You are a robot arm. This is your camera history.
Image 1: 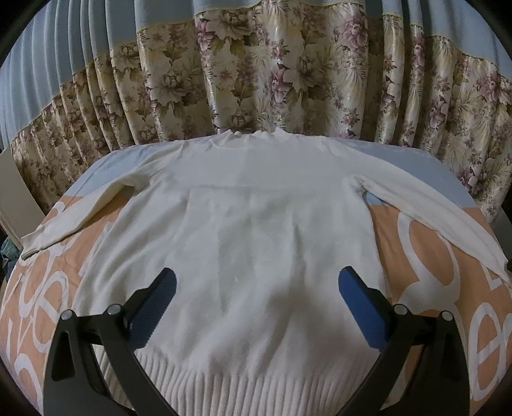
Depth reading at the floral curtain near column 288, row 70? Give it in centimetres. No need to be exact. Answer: around 43 cm
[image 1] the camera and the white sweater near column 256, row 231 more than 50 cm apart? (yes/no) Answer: no
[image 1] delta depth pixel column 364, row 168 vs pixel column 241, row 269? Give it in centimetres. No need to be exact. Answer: around 12 cm
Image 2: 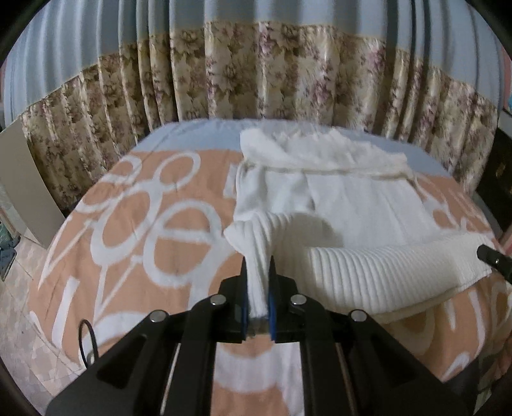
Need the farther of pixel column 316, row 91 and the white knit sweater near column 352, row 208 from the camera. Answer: pixel column 316, row 91
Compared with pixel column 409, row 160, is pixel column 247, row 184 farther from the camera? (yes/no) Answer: no
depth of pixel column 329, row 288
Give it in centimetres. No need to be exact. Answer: around 12 cm
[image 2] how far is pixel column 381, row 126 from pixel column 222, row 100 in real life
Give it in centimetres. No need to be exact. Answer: around 71 cm
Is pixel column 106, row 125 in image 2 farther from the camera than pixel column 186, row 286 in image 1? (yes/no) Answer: yes
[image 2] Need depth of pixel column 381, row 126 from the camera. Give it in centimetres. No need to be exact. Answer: around 70 cm
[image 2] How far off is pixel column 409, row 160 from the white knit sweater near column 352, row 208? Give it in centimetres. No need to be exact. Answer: around 39 cm
